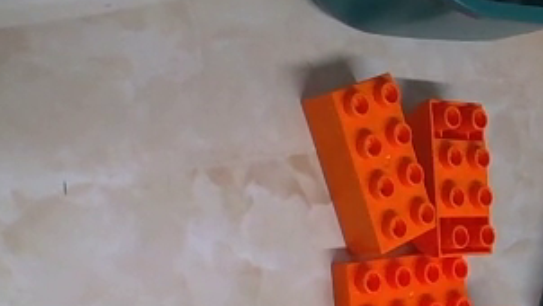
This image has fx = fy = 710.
- Would rotating the camera to the right push the orange brick at [362, 135] further from the centre of view?
- no
- To centre the orange brick at [362, 135] by extending the frame, which side should I extend, left or right?
- right
